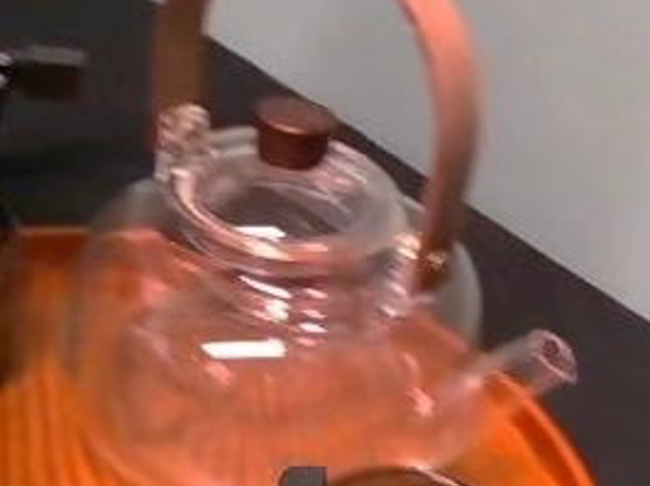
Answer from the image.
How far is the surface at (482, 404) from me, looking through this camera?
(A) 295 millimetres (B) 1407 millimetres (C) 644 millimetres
(A) 295 millimetres
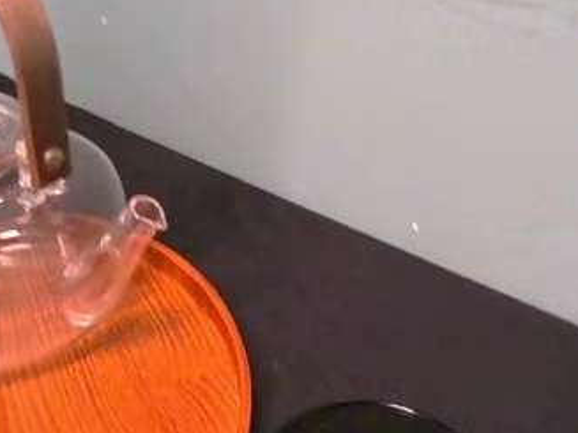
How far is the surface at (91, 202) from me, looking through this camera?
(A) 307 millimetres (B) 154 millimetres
(A) 307 millimetres
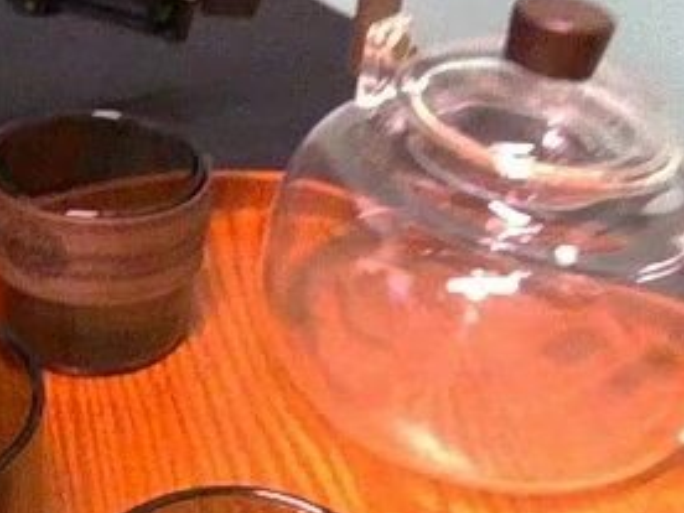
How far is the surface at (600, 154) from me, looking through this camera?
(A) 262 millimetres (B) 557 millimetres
(A) 262 millimetres
